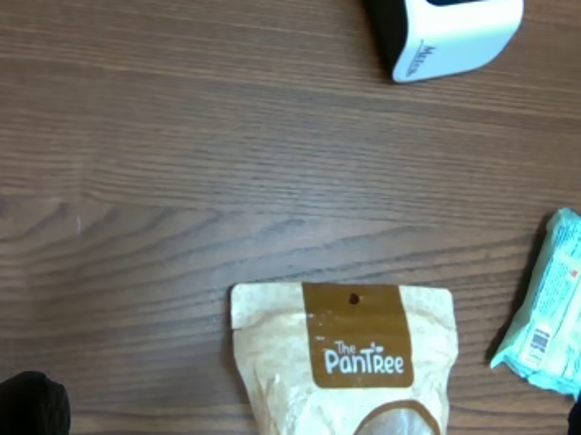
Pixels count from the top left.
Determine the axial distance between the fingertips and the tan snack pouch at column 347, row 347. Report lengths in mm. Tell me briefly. Around 178 millimeters forward.
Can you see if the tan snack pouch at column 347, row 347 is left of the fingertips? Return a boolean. False
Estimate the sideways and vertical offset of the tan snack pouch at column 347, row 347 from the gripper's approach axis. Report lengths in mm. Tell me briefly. Go 20 millimeters right and 137 millimeters down.
